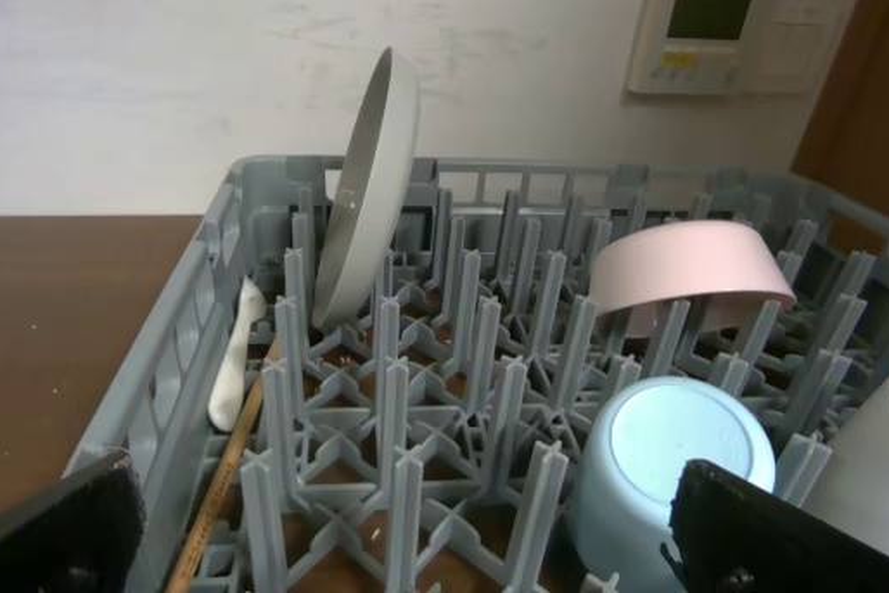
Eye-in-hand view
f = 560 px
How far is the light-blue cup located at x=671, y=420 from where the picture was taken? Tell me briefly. Maybe 8 inches.
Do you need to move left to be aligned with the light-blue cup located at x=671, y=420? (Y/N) N
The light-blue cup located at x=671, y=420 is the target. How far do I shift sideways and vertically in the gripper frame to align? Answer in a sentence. Go 4 inches to the right and 2 inches down.
